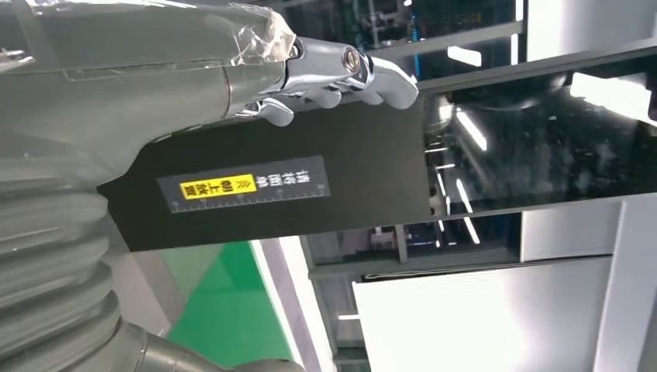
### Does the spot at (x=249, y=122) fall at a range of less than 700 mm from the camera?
Yes.

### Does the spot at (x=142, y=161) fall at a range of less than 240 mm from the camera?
No.

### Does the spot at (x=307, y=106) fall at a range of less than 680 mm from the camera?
Yes.

